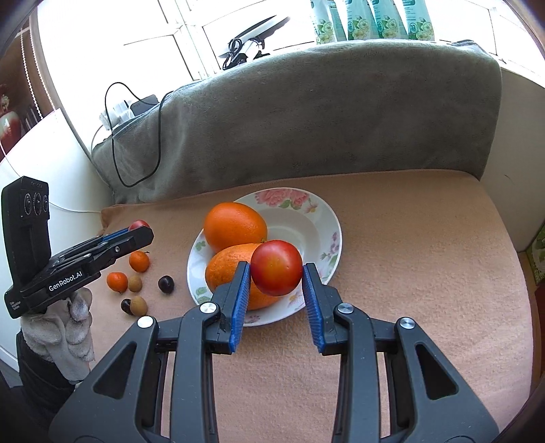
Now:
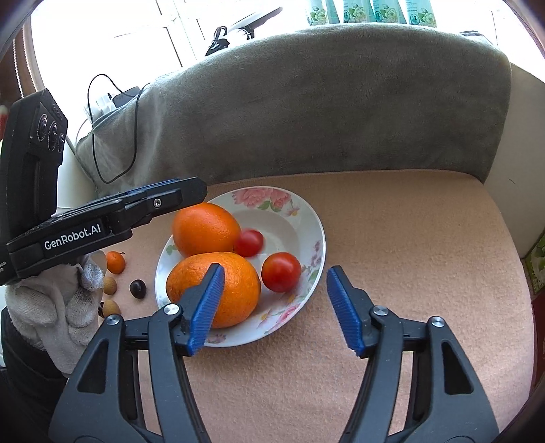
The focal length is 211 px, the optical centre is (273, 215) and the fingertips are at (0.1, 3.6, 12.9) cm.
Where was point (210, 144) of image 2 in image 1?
[233, 150]
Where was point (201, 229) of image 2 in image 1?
[232, 225]
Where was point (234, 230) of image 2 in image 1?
[262, 225]
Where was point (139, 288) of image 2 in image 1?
[168, 283]
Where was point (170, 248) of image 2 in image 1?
[199, 245]
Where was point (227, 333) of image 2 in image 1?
[261, 314]
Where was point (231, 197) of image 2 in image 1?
[254, 198]
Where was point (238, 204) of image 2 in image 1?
[261, 204]
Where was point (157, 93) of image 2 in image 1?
[181, 103]
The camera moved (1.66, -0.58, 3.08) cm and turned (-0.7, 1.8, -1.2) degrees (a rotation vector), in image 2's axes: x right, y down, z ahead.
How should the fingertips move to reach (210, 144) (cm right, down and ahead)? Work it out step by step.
In image 1: (233, 150)
Lens distortion: too large to triangulate
Depth by eye ≈ 24.5 cm
Right of the camera ≈ -7.9 cm
Down from the camera ≈ -8.8 cm
Offset = (right, down, depth) - fingertips = (-7.9, -8.8, 24.5) - (0.1, 3.6, 12.9) = (-8.0, -12.4, 11.6) cm
Between the fingers? no
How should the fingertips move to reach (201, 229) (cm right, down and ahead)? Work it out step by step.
In image 1: (232, 225)
Lens distortion: too large to triangulate
Depth by eye ≈ 18.0 cm
Right of the camera ≈ -6.5 cm
Down from the camera ≈ 1.2 cm
Offset = (right, down, depth) - fingertips = (-6.5, 1.2, 18.0) - (0.1, 3.6, 12.9) = (-6.6, -2.4, 5.1) cm
Between the fingers? no
